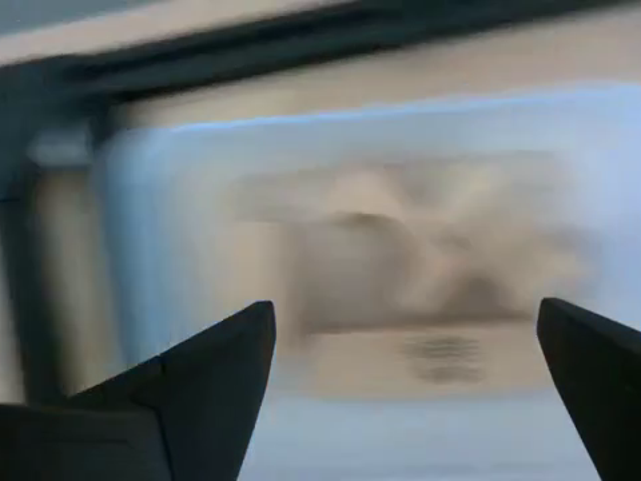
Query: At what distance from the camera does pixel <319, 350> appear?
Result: The distance between the lens and pixel <319, 350> is 21.7 cm.
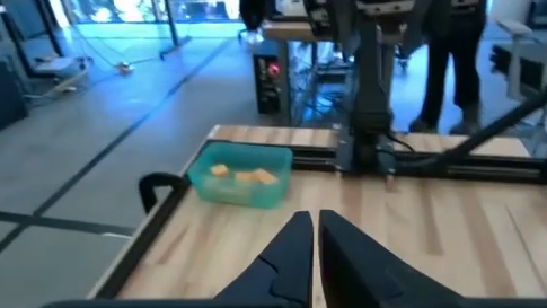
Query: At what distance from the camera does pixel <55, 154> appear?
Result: The distance between the lens and pixel <55, 154> is 269.1 cm.
